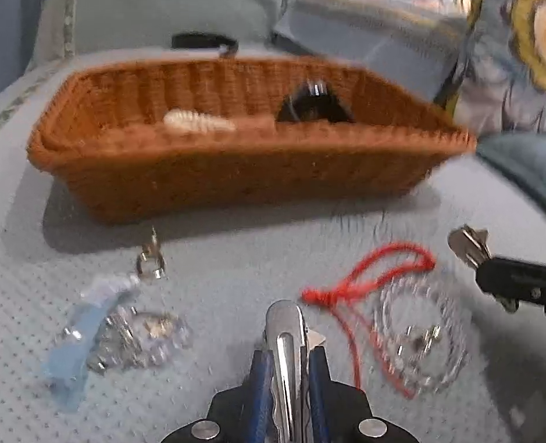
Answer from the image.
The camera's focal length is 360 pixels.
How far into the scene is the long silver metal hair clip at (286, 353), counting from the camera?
Approximately 12 cm

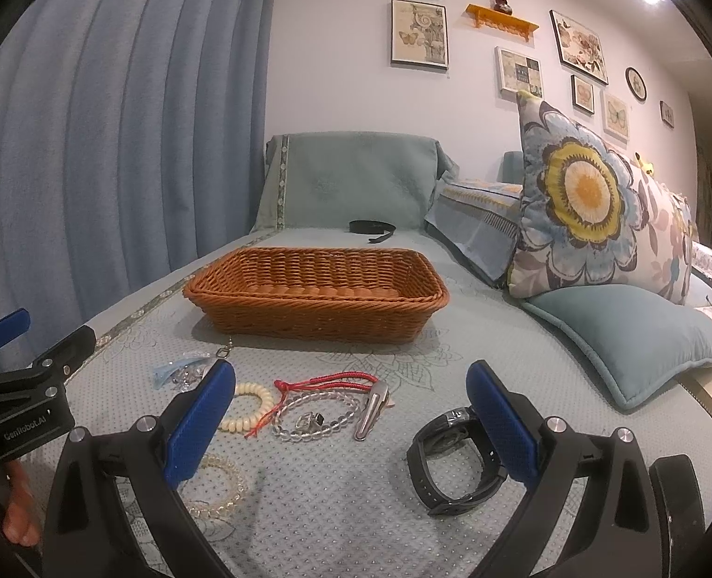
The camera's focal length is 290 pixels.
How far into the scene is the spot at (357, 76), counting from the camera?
Approximately 114 cm

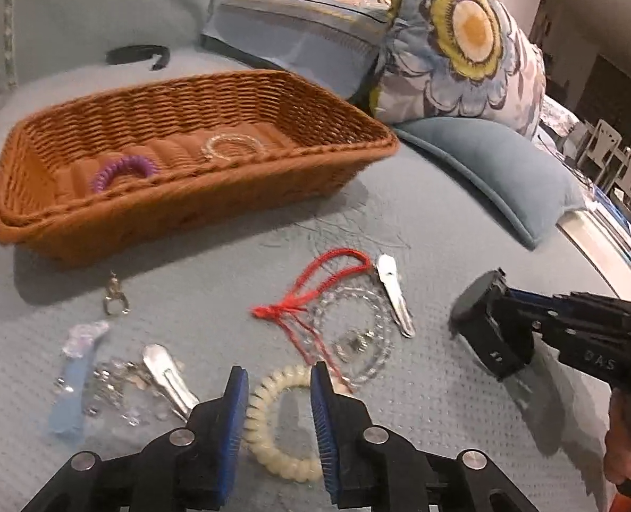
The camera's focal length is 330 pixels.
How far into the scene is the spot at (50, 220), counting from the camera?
Approximately 11 cm

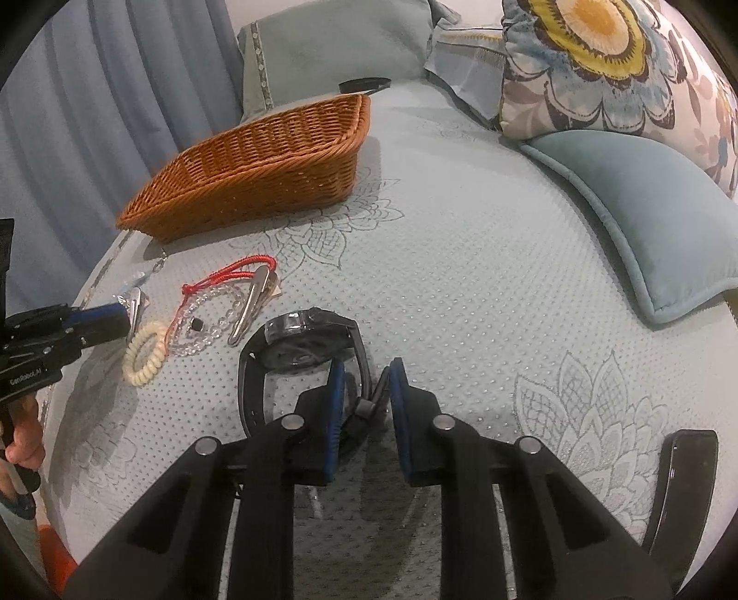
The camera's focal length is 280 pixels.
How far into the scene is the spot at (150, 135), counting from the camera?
Approximately 53 cm

